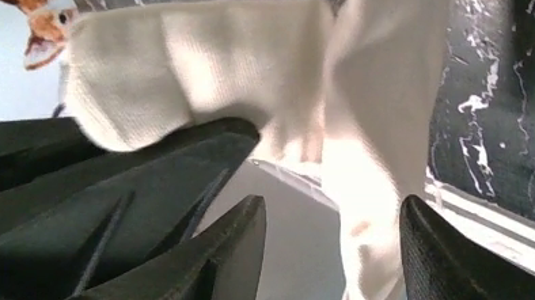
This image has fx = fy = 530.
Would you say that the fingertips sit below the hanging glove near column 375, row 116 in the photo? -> Yes.
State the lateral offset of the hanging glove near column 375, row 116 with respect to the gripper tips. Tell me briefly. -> About 12 millimeters right.
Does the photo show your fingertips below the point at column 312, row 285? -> No.
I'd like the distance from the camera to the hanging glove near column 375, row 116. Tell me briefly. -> 150 millimeters, roughly.
